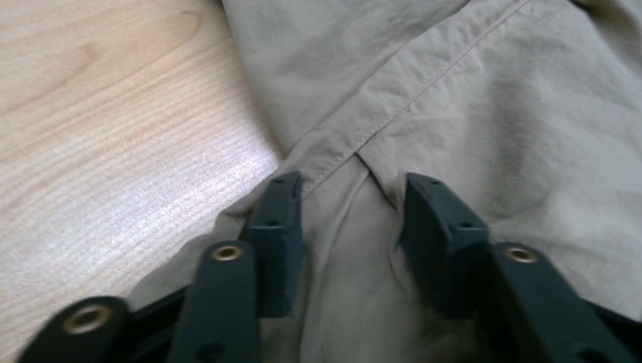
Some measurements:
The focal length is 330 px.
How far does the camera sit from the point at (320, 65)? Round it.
Roughly 12 centimetres from the viewpoint.
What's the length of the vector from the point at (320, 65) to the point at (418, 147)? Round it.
5 centimetres
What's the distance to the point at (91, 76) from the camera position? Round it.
Depth: 12 centimetres.
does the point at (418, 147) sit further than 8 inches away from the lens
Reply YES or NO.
NO
